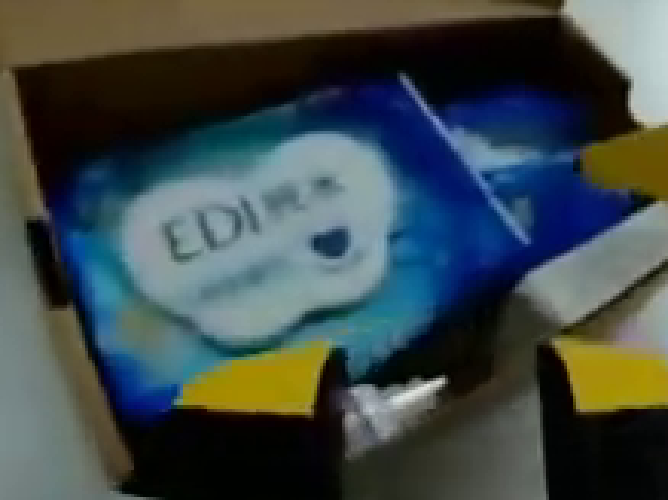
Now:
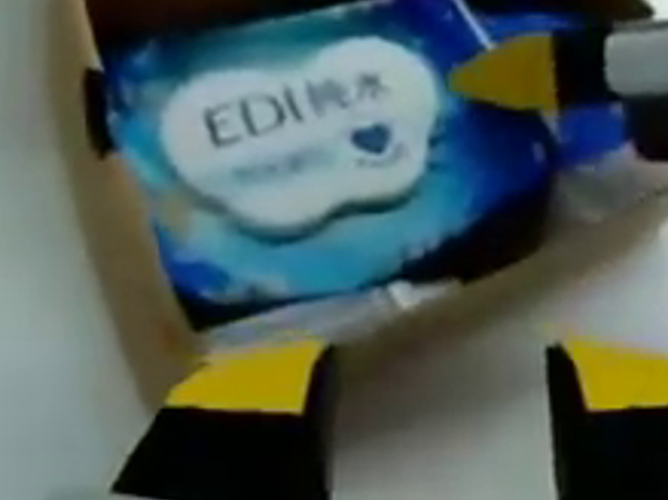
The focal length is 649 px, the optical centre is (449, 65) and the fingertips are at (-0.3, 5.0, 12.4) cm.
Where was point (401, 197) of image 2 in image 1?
[363, 299]
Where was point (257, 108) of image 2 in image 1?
[215, 219]
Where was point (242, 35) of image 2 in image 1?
[197, 139]
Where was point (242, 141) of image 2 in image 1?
[202, 255]
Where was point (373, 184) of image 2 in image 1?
[335, 289]
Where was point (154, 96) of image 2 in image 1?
[112, 208]
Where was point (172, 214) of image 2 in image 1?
[136, 336]
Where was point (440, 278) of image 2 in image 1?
[407, 380]
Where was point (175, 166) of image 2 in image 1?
[136, 282]
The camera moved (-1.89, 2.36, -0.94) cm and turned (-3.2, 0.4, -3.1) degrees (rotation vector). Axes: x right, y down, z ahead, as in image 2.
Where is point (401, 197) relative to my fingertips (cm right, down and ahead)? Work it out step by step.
Same point in image 1: (363, 299)
Lens distortion: too large to triangulate
Depth by eye ≈ 24.0 cm
Right of the camera = (x - centre x) * depth / focal length = (401 - 449) * 24.0 / 649 = -1.8 cm
Down from the camera = (y - centre y) * depth / focal length = (197 - 65) * 24.0 / 649 = 4.9 cm
From the fingertips = (right, down, depth) - fingertips = (-1.8, 4.9, 24.0) - (-0.3, 5.0, 12.4) = (-1.5, -0.1, 11.6) cm
Is that point where the fingertips would close? no
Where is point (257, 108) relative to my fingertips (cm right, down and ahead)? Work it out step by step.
Same point in image 1: (215, 219)
Lens distortion: too large to triangulate
Depth by eye ≈ 23.6 cm
Right of the camera ≈ -7.2 cm
Down from the camera ≈ 1.6 cm
From the fingertips = (right, down, depth) - fingertips = (-7.2, 1.6, 23.6) - (-0.3, 5.0, 12.4) = (-6.9, -3.4, 11.2) cm
Is that point where the fingertips would close? no
